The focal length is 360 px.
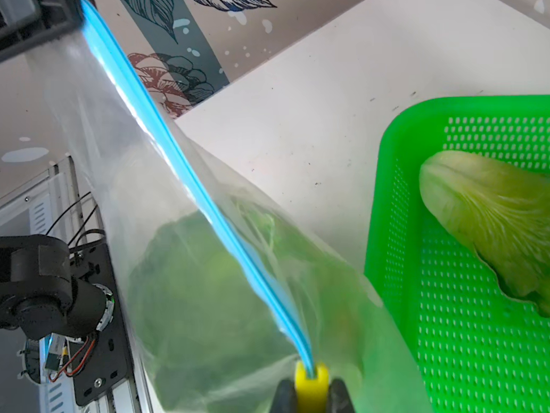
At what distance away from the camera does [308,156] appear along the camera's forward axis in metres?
0.523

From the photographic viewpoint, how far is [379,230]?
1.105 feet

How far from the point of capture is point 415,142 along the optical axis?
0.396m

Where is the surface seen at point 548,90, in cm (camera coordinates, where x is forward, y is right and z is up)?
(44.3, 36.9, 14.4)

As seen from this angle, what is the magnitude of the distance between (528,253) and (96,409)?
1.613 ft

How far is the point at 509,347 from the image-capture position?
1.110ft

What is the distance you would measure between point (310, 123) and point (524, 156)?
293 mm

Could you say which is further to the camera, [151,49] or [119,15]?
[151,49]

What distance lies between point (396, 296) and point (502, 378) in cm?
12.2

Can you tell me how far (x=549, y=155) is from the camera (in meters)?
0.371

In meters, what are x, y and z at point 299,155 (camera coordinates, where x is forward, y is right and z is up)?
(0.530, 0.039, 0.071)

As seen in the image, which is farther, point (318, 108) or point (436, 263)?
point (318, 108)

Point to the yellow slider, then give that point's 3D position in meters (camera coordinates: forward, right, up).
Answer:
[311, 389], at (0.089, 0.010, -0.042)

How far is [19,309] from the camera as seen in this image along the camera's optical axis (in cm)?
38.6

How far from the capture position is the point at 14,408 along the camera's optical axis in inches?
19.39

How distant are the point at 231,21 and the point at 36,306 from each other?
504mm

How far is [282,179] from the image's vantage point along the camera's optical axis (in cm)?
51.9

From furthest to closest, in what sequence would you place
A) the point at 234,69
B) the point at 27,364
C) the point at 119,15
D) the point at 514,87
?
the point at 234,69 → the point at 119,15 → the point at 27,364 → the point at 514,87
